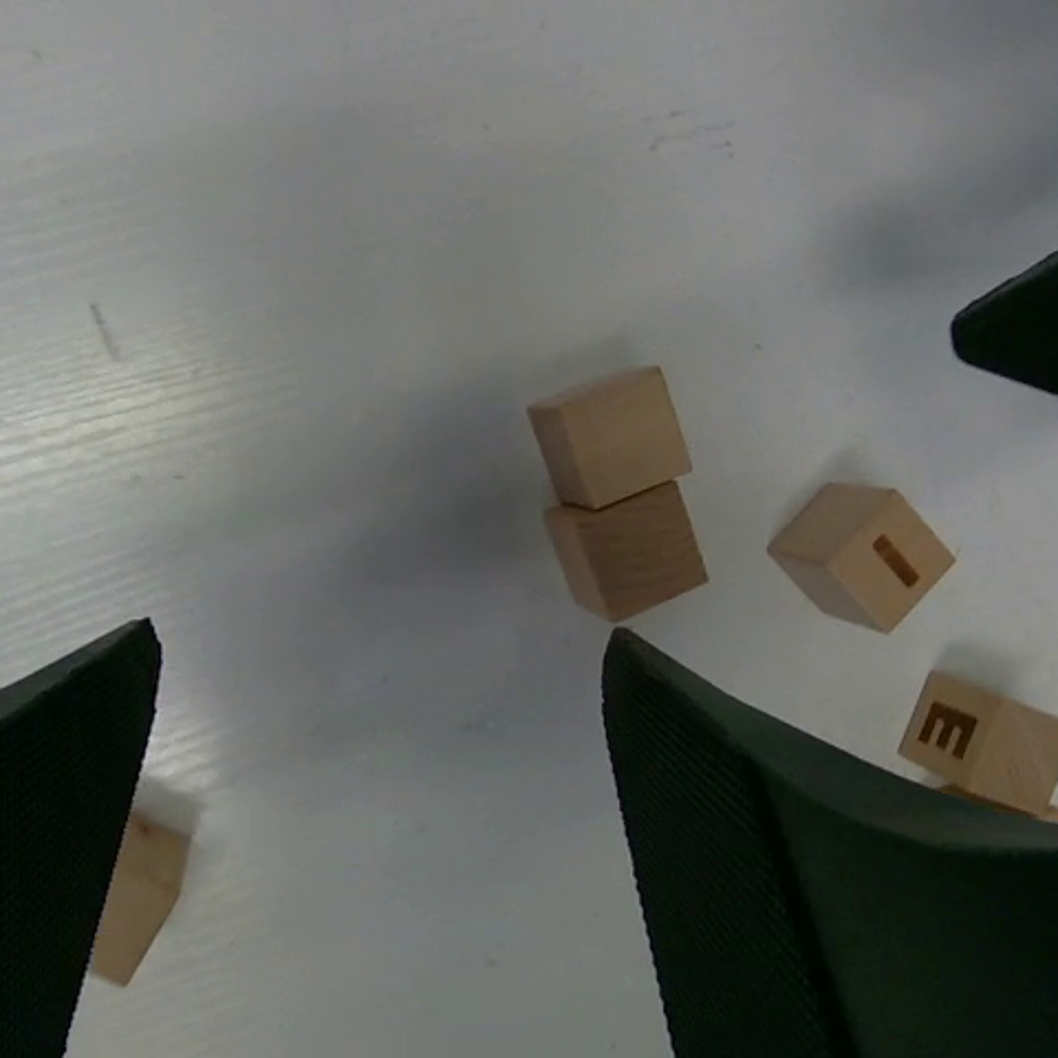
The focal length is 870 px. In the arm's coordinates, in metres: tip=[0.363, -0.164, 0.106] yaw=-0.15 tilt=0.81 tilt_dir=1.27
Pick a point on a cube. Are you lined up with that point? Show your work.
Cube: pixel (629, 556)
Going straight down, the gripper lands at: (339, 569)
Gap right in the picture ≈ 0.075 m
Gap up in the picture ≈ 0.006 m
Picture right, in the arm's axes = (cos(yaw), sin(yaw)) = (cos(-0.15), sin(-0.15)) = (0.989, -0.149)
Picture up, in the arm's axes = (-sin(yaw), cos(yaw)) = (0.149, 0.989)
Move = gap right * picture right + gap up * picture up = 0.075 * (0.989, -0.149) + 0.006 * (0.149, 0.989) = (0.075, -0.005) m
Target = tip + move = (0.363, -0.164) + (0.075, -0.005) = (0.438, -0.169) m
Distance to move = sqrt(0.075^2 + (-0.005)^2) = 0.075 m
Lined up (within 0.02 m)? 0.075 >= 0.02, so no
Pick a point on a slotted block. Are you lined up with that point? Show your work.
Slotted block: pixel (144, 887)
Going straight down, the gripper lands at: (339, 569)
Gap right in the picture ≈ -0.051 m
Gap up in the picture ≈ -0.077 m
Picture right, in the arm's axes = (cos(yaw), sin(yaw)) = (cos(-0.15), sin(-0.15)) = (0.989, -0.149)
Picture up, in the arm's axes = (-sin(yaw), cos(yaw)) = (0.149, 0.989)
Move = gap right * picture right + gap up * picture up = -0.051 * (0.989, -0.149) + (-0.077) * (0.149, 0.989) = (-0.062, -0.069) m
Target = tip + move = (0.363, -0.164) + (-0.062, -0.069) = (0.301, -0.233) m
Distance to move = sqrt((-0.062)^2 + (-0.069)^2) = 0.093 m
Lined up (within 0.02 m)? 0.093 >= 0.02, so no
